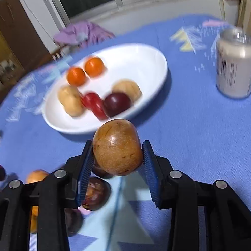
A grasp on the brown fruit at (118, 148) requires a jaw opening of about 0.034 m.
